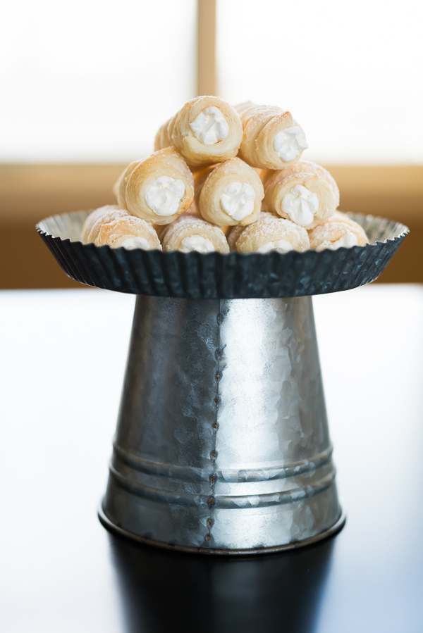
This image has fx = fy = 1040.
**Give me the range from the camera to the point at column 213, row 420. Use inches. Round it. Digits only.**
26

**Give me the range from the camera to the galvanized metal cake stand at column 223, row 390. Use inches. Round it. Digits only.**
26

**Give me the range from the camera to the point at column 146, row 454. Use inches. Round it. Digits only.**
27

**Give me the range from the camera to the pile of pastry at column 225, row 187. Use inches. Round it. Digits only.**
25

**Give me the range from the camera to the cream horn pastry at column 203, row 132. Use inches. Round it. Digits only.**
25

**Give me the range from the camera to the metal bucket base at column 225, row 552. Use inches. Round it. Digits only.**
26

